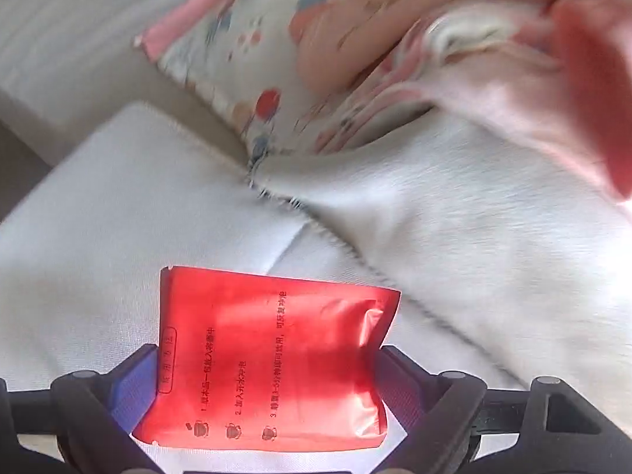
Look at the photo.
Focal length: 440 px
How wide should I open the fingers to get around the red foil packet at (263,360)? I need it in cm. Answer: approximately 6.2 cm
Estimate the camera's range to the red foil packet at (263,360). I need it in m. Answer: approximately 0.119 m
